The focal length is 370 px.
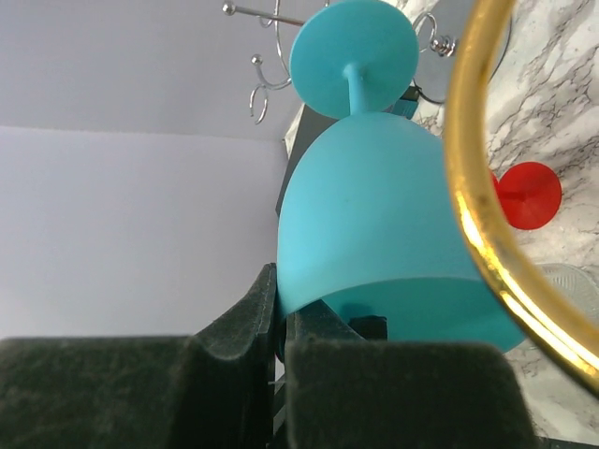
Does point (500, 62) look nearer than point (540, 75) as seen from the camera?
No

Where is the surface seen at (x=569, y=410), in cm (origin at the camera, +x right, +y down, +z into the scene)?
(27.4, 18.8, 37.2)

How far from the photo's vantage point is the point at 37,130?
0.841m

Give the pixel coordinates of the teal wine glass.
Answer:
(374, 216)

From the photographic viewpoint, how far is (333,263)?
10.1cm

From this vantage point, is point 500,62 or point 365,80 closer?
point 365,80

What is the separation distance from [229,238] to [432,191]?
0.859 m

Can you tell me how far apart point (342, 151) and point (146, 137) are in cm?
93.6

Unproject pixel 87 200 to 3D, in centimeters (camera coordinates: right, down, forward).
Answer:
(-49.2, -6.1, 83.3)

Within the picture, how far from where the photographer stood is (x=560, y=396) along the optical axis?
380 millimetres

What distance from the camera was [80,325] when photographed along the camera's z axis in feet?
2.442

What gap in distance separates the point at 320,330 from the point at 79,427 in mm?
58

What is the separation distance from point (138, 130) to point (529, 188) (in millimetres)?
876

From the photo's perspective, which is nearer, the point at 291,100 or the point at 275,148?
the point at 291,100

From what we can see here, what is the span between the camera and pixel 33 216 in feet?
2.550

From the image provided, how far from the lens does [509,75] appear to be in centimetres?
42.1

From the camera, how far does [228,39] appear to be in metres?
0.726

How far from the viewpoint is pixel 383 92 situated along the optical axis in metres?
0.193
